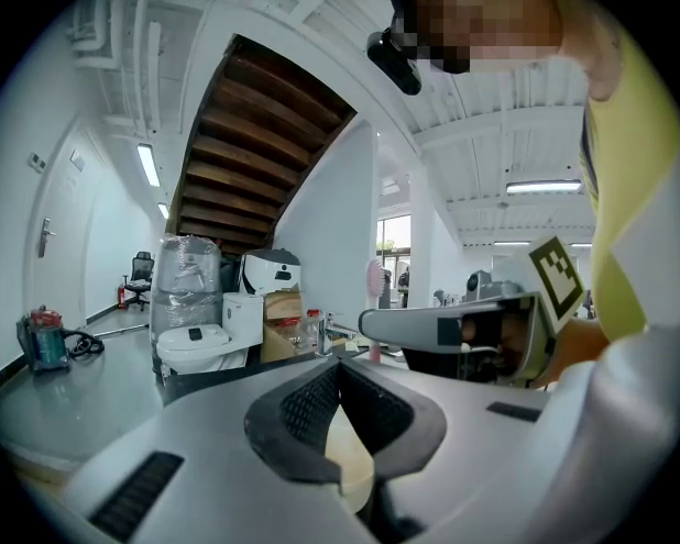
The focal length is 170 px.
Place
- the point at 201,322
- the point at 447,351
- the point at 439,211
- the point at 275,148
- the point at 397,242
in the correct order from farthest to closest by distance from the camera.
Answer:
the point at 397,242, the point at 439,211, the point at 275,148, the point at 201,322, the point at 447,351

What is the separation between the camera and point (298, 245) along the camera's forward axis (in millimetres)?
1905

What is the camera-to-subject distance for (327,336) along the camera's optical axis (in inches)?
23.40

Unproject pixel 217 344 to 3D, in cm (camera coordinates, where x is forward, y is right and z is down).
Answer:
(79.4, -71.9, 42.6)

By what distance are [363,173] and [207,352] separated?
1.741 meters

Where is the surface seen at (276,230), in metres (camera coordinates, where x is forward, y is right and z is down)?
(2.388, -0.957, -0.637)

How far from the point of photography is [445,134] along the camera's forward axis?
1.321 meters

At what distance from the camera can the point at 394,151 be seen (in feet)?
5.328

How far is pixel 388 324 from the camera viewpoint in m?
0.121

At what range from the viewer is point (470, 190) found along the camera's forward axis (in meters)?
2.369

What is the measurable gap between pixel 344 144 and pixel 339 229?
98.6cm

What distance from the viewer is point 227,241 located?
2.120m

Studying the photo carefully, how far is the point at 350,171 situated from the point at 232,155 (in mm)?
1172

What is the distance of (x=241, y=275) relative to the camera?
1438 mm

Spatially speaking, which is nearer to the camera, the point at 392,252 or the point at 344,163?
the point at 344,163

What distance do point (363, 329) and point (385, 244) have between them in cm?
739.7

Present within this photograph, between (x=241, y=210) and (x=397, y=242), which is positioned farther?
(x=397, y=242)

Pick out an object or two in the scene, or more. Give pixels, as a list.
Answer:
- cream wall (350, 465)
